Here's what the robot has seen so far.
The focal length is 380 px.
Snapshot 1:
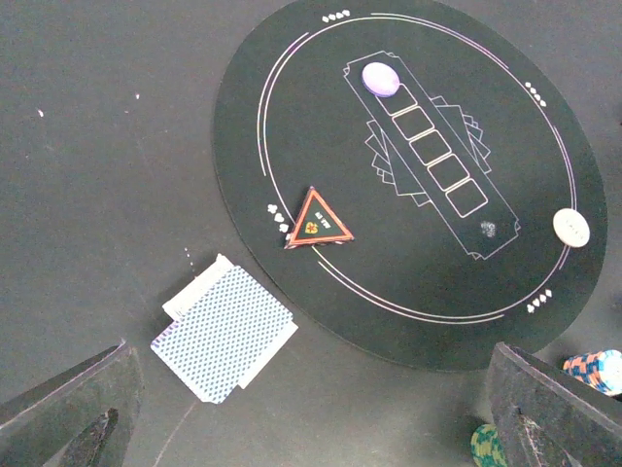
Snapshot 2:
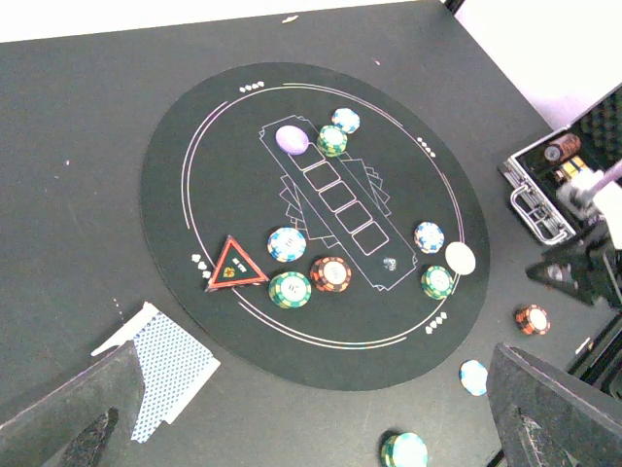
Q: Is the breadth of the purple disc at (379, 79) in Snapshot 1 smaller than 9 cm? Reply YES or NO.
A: YES
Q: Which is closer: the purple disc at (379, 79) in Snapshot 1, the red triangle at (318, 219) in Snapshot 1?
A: The purple disc at (379, 79) in Snapshot 1 and the red triangle at (318, 219) in Snapshot 1 differ in depth, and the closer of them is the red triangle.
